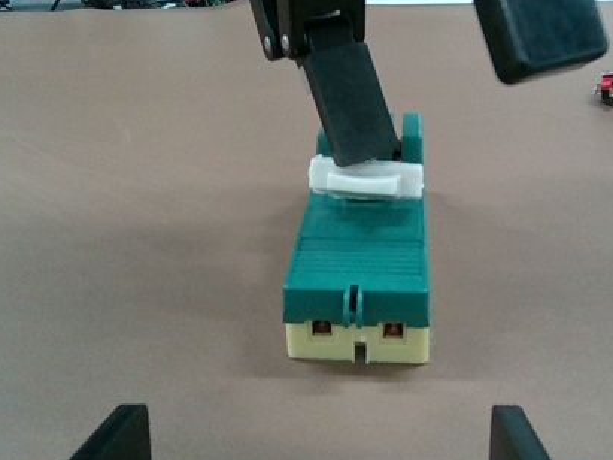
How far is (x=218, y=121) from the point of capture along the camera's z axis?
0.381 m

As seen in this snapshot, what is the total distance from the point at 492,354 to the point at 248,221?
12.7cm

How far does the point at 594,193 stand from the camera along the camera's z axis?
0.880 feet

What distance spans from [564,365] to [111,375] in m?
0.142

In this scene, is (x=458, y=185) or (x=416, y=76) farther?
(x=416, y=76)

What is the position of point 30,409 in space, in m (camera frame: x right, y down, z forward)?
(-0.080, 0.053, 0.177)

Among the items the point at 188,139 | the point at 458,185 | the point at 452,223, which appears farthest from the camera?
the point at 188,139

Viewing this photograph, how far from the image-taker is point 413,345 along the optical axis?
0.175m

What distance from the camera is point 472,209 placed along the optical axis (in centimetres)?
26.2

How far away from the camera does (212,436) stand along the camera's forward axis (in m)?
0.163

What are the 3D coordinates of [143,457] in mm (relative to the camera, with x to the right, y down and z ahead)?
(-41, 58, 152)

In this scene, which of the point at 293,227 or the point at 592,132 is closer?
the point at 293,227

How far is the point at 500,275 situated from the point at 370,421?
3.42 inches

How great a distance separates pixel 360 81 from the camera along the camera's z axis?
198 millimetres

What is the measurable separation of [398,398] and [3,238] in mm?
193

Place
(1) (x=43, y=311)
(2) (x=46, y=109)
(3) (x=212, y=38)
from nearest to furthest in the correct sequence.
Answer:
(1) (x=43, y=311)
(2) (x=46, y=109)
(3) (x=212, y=38)

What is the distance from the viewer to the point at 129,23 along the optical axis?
689mm

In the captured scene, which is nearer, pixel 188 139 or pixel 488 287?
pixel 488 287

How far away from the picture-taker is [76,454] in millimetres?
129

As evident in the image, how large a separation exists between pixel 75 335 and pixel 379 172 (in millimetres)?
118

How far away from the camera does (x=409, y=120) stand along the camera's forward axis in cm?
23.4

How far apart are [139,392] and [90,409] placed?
0.014 m

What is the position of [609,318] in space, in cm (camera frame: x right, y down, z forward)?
(10.4, 3.1, 19.1)
